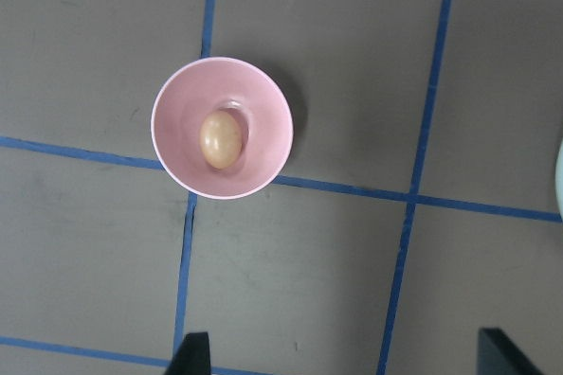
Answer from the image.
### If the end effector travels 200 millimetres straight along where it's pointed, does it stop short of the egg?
yes

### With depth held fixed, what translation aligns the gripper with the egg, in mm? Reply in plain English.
Correction is 101 millimetres left and 81 millimetres up.

